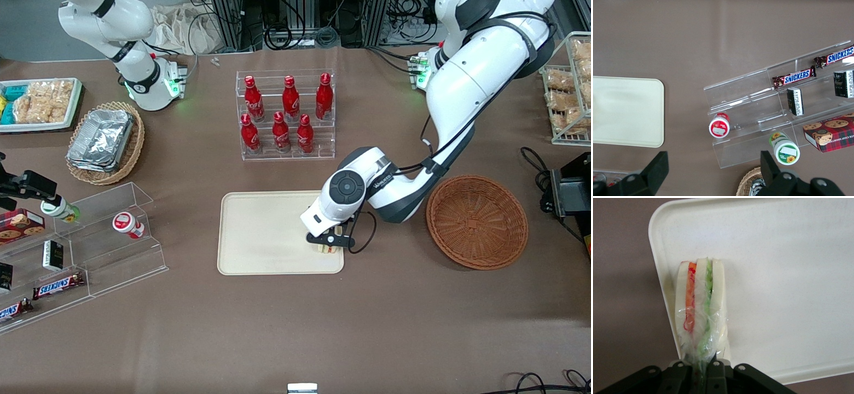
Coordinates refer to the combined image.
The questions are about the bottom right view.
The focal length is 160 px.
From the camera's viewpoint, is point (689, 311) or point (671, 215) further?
point (671, 215)

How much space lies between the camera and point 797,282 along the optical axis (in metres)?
0.21

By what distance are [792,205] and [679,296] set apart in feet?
0.55

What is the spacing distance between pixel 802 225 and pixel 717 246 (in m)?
0.11

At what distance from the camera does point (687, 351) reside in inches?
4.75

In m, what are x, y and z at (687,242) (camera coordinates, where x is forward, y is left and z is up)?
(0.187, 0.044, 0.065)

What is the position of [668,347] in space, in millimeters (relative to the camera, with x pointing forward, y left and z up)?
(225, 80, -71)

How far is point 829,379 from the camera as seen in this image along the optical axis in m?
0.27

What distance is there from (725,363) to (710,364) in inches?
0.51

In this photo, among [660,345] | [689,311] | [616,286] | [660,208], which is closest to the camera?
[689,311]

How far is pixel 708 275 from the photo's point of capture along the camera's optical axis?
160 mm

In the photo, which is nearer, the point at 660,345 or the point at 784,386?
the point at 784,386

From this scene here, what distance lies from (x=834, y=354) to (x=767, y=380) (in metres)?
0.22

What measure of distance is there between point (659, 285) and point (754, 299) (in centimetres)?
12.6

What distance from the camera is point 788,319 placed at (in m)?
0.23

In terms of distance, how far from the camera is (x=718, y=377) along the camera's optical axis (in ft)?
0.31

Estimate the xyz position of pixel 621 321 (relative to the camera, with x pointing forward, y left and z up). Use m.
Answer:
(0.209, 0.137, -0.031)

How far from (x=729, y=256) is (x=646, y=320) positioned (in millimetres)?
139

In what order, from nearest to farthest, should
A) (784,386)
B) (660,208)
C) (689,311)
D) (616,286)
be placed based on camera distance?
(784,386)
(689,311)
(660,208)
(616,286)

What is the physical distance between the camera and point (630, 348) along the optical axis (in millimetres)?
221

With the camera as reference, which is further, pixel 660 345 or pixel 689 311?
pixel 660 345

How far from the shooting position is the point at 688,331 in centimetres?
12.6

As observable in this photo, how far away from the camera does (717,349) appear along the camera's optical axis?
0.465 ft
